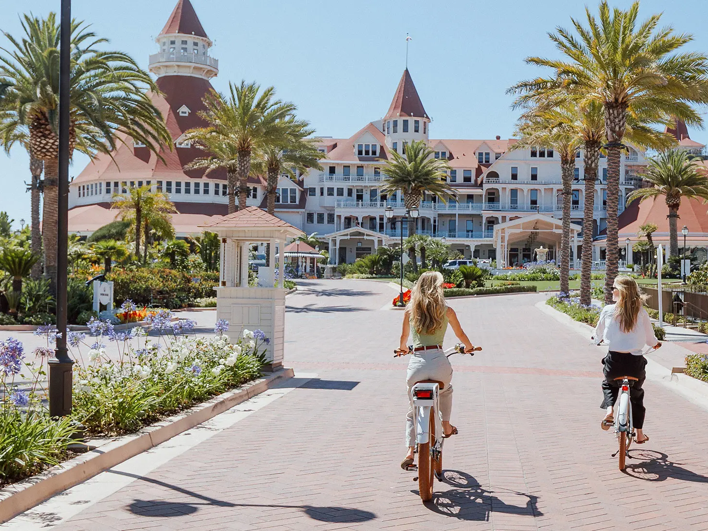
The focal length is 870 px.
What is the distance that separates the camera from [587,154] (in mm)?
33446

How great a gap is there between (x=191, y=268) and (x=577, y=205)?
43.5 m

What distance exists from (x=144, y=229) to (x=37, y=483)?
45.9 metres

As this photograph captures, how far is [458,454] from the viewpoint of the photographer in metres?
8.02

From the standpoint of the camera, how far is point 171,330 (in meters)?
12.1

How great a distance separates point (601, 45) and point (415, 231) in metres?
45.2

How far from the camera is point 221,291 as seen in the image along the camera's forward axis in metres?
13.6

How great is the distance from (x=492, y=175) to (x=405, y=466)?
73.7 meters

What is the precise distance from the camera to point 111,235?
192ft

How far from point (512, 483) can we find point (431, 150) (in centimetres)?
5865

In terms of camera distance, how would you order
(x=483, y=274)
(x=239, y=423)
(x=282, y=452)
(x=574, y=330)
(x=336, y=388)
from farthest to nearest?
(x=483, y=274), (x=574, y=330), (x=336, y=388), (x=239, y=423), (x=282, y=452)

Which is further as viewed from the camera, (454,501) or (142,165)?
(142,165)

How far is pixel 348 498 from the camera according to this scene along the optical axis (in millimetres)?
6377

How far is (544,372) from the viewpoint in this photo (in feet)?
49.2

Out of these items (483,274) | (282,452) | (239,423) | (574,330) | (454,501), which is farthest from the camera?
(483,274)

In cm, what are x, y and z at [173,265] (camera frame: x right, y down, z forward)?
(-931, -1, 4646)

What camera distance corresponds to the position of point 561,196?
7678 centimetres

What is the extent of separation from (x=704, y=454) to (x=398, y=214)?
226 feet

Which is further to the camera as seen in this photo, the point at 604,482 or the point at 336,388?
the point at 336,388

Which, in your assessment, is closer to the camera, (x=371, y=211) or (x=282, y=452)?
(x=282, y=452)

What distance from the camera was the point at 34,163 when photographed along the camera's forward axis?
4010 centimetres

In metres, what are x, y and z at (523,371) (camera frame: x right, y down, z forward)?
(2.97, 1.86, 15.13)

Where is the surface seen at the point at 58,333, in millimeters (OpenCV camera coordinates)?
(-2679, 618, 8257)
